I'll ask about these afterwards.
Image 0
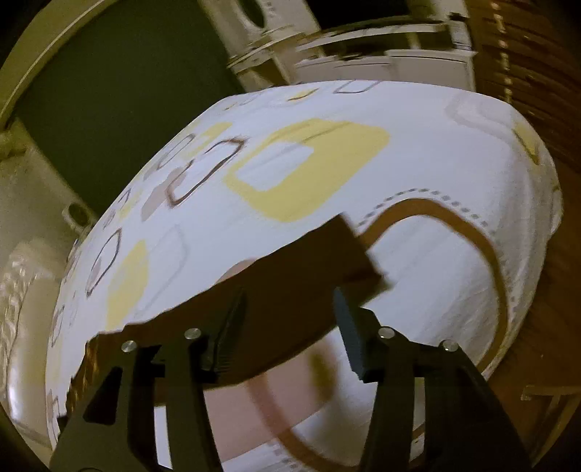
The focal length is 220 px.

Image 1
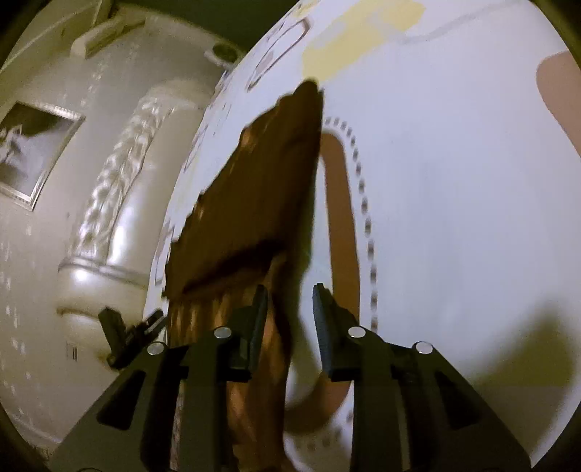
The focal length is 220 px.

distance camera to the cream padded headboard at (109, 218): 890 mm
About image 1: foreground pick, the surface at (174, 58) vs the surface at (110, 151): the surface at (110, 151)
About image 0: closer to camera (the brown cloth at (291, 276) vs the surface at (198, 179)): the brown cloth at (291, 276)
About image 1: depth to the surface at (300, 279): 147 mm
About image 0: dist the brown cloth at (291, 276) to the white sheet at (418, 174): 163 mm
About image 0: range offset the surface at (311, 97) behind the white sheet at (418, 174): 280 mm
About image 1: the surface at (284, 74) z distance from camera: 330 mm
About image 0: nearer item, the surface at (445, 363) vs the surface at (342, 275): the surface at (445, 363)
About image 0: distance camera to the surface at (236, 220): 285 mm
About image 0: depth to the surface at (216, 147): 539 mm
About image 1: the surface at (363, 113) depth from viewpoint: 147 mm
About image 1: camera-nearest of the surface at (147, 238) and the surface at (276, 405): the surface at (276, 405)
